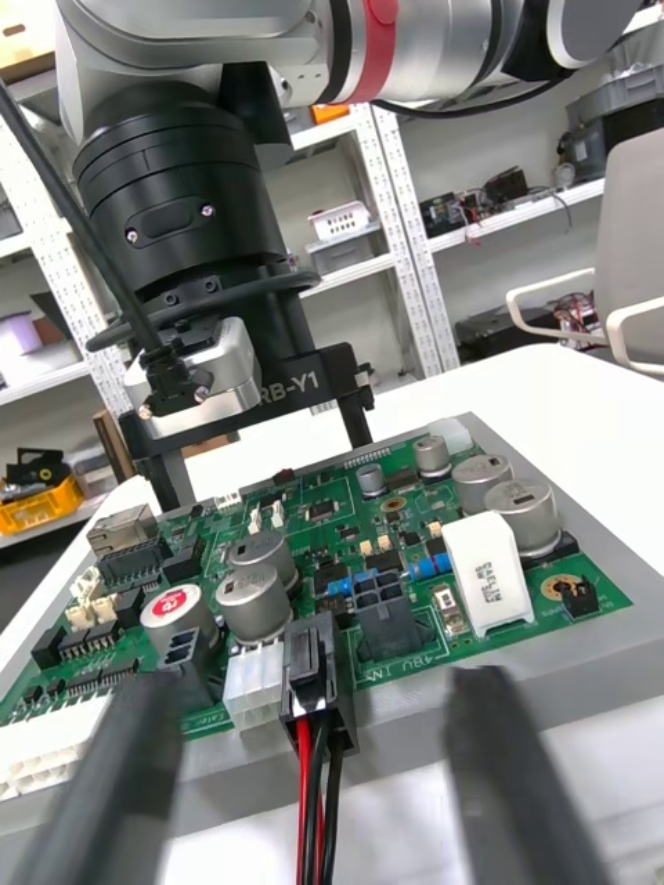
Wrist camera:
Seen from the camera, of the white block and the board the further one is the board.
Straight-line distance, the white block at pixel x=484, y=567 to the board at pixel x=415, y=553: 51 millimetres.
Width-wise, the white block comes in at 16 millimetres.
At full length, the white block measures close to 28 millimetres.
